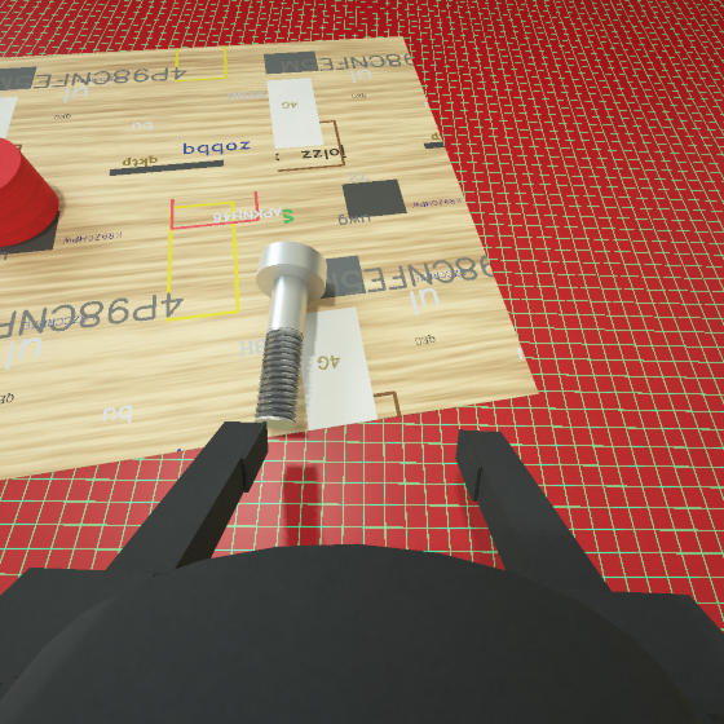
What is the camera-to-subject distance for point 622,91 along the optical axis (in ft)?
1.088

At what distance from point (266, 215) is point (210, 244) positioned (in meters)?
0.043

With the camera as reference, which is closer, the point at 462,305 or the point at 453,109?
the point at 462,305

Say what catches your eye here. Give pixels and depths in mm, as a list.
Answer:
- bolt [286, 326]: 191 mm

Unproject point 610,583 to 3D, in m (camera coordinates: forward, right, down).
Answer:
(0.176, 0.114, 0.102)

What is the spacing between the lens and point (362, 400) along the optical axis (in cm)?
20.6

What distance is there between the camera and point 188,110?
298 millimetres

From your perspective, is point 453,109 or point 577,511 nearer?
point 577,511

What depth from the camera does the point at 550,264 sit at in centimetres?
25.0

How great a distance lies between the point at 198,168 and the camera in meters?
0.273

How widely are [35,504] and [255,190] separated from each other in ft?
0.722

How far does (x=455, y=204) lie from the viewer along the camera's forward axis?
0.268 meters

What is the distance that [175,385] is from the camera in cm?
20.6

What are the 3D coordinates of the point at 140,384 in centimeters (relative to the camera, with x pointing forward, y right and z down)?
(20.5, -11.9, 1.2)

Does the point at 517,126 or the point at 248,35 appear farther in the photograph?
the point at 248,35

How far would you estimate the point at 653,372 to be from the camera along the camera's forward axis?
0.221 m

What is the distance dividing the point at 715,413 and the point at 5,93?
0.537 metres

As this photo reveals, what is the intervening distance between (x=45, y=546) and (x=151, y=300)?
0.435 feet
